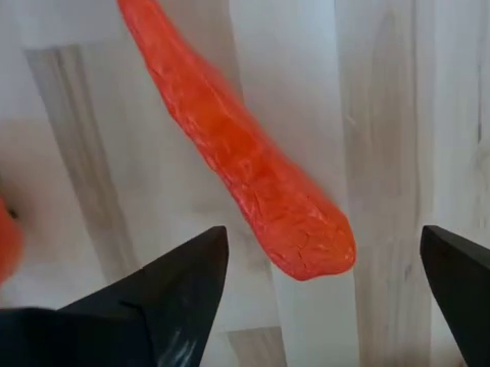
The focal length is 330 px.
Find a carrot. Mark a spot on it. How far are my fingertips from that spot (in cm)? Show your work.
Where the fingertips would meet: pixel (327, 242), depth ≈ 10.9 cm
Carrot: pixel (239, 162), depth ≈ 12.9 cm
Ahead = object depth - fingertip depth = 12.9 - 10.9 = 2.0 cm
Right of the fingertips ≈ -3.2 cm
Down from the fingertips ≈ -2.8 cm
Distance = √(ahead² + right² + down²) = √(2.0² + (-3.2)² + (-2.8)²) = 4.7 cm
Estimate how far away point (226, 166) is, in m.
0.130
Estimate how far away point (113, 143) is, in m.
0.152
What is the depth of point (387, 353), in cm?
19.7
